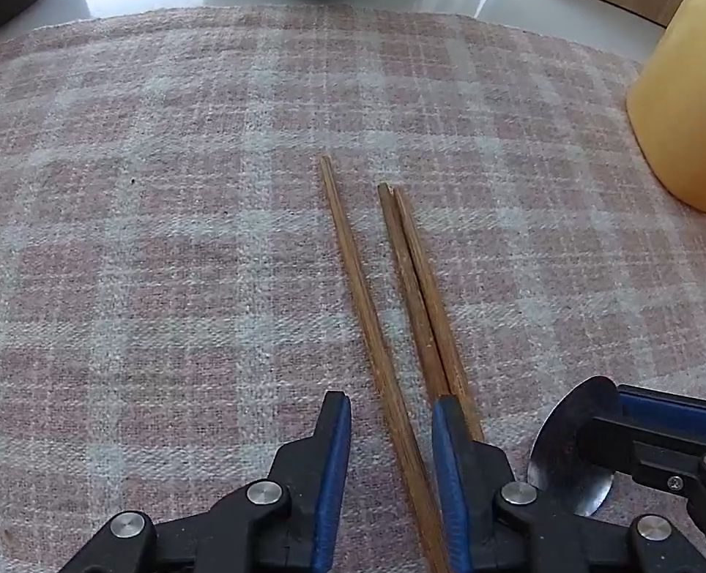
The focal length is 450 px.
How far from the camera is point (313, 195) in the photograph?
0.159m

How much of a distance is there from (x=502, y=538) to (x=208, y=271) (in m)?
0.114

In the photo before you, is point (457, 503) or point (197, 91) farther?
point (197, 91)

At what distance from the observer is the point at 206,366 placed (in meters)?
0.128

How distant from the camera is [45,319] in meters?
0.125

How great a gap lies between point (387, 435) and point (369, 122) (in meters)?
0.123

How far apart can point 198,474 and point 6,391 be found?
2.86 inches

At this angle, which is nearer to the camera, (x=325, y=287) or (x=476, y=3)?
(x=325, y=287)

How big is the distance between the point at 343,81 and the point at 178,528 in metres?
0.182

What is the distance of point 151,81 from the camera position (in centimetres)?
17.4

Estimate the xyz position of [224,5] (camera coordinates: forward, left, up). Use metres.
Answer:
(0.210, 0.075, 0.157)

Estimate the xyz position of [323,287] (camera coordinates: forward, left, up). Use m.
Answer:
(0.144, 0.009, 0.000)

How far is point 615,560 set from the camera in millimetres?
58

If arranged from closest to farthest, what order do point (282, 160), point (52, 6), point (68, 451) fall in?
point (68, 451), point (282, 160), point (52, 6)

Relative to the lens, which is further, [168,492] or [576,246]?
[576,246]

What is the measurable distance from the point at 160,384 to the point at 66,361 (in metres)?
0.034

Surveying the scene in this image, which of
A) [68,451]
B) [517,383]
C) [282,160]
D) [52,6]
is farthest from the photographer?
[52,6]

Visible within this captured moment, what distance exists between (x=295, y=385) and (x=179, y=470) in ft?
0.142

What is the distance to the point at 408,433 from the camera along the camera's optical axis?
0.410 feet

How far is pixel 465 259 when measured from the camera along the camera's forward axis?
0.513ft

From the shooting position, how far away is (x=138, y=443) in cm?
11.5

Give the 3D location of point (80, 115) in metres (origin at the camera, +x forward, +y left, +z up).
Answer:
(0.162, 0.121, 0.075)

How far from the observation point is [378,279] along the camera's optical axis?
0.148 meters
